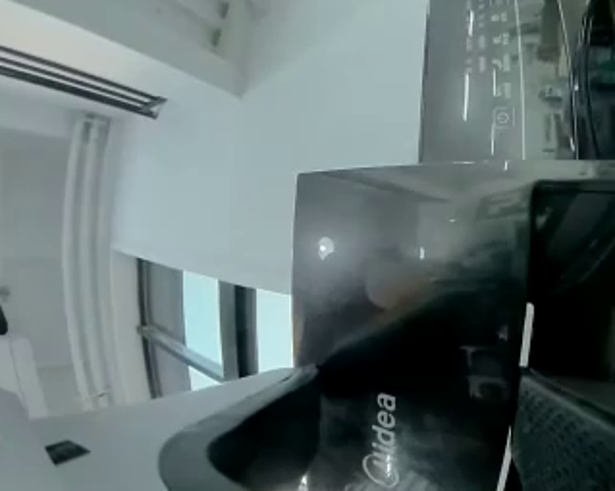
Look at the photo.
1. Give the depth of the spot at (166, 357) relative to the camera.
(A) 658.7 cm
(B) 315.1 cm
(B)
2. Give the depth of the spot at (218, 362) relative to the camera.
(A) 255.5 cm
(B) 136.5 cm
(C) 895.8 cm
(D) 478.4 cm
(A)
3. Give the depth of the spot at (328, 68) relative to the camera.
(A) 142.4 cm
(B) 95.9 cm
(A)
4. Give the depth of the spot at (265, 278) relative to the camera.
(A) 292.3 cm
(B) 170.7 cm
(B)
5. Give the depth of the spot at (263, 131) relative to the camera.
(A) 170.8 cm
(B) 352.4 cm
(A)
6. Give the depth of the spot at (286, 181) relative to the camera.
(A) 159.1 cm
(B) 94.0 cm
(A)
